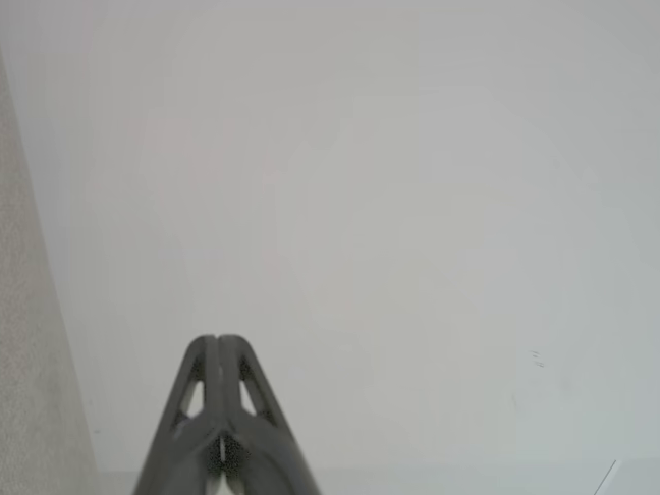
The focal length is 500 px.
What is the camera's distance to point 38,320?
343 millimetres

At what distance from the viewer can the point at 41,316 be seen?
1.161 feet

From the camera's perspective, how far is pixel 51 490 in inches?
13.63

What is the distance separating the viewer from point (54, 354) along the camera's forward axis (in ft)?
1.247
